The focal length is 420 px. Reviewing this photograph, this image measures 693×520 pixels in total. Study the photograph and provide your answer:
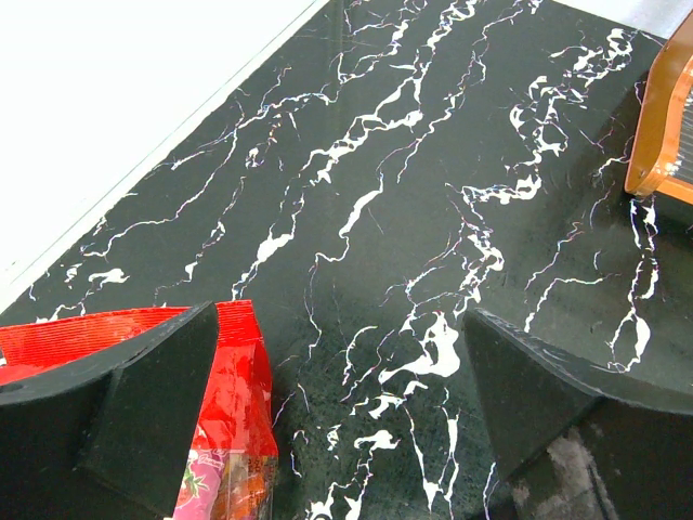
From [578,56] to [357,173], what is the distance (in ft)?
0.857

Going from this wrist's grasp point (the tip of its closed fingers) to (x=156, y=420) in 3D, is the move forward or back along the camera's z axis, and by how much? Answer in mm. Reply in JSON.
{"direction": "back", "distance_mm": 49}

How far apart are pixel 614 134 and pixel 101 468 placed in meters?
0.406

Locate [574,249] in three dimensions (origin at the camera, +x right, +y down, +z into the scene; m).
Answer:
(0.156, -0.010, 0.290)

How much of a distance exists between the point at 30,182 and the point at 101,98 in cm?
7.9

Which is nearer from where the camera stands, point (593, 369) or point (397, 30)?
point (593, 369)

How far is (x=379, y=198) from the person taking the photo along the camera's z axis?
0.302 m

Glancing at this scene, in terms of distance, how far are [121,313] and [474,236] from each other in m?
0.220

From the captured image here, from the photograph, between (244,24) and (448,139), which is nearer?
(448,139)

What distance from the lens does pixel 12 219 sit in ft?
0.924

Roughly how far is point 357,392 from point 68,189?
243 mm

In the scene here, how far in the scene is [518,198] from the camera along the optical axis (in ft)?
1.014

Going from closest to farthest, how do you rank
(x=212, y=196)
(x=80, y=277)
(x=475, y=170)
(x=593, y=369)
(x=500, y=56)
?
(x=593, y=369), (x=80, y=277), (x=212, y=196), (x=475, y=170), (x=500, y=56)

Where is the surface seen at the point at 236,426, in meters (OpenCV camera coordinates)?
(-0.045, 0.065, 0.169)

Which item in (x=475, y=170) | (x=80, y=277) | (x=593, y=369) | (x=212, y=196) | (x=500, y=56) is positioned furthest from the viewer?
(x=500, y=56)

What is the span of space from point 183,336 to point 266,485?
0.092 meters

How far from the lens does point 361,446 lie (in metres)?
0.222

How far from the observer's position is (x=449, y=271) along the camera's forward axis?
27.7 centimetres

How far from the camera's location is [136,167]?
0.305m

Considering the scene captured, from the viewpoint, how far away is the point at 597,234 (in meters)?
0.297

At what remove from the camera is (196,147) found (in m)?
0.316

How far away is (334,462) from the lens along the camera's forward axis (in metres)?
0.218

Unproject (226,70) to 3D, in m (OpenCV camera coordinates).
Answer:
(-0.104, -0.166, 0.360)

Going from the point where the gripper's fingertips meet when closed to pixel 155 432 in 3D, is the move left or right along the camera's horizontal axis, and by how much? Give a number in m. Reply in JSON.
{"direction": "left", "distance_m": 0.044}

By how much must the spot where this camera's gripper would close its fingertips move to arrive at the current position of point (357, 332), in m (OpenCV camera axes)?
(0.008, 0.021, 0.104)

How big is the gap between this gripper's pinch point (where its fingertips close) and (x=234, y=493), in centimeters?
8.0
